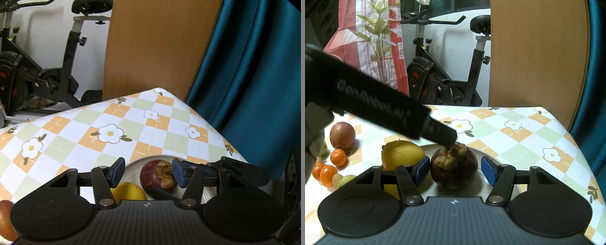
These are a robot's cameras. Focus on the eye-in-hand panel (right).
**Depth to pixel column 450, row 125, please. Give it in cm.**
31cm.

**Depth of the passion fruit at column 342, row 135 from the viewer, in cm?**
21cm.

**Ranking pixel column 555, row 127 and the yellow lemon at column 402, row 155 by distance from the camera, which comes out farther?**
Pixel column 555, row 127.

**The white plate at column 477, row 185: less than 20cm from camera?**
Yes.

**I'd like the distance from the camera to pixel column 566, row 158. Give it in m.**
0.19m.

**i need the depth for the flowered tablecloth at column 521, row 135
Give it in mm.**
258mm.

